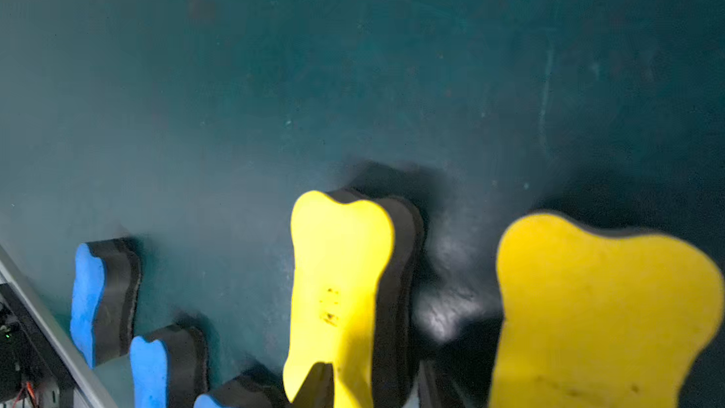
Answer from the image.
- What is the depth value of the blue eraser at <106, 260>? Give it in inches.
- About 7.5 in.
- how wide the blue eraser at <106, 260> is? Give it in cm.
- About 3.8 cm.
